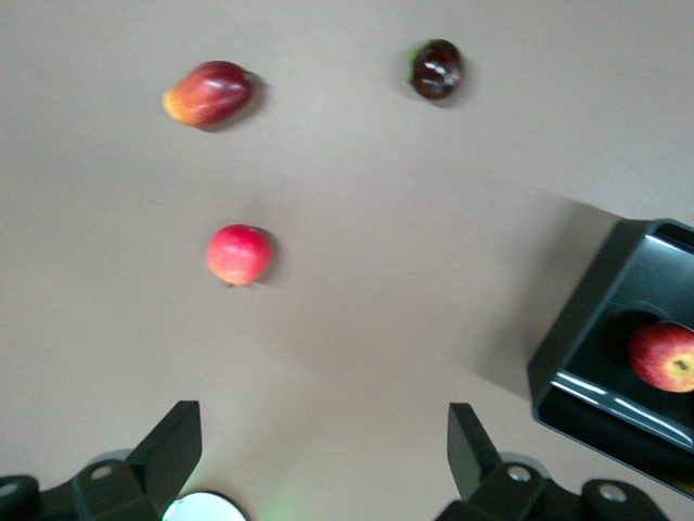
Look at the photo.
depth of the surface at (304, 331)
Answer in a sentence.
The depth is 23.8 inches.
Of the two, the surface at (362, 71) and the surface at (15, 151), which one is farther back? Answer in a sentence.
The surface at (15, 151) is farther.
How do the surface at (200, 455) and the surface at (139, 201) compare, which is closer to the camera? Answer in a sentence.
The surface at (200, 455) is closer.
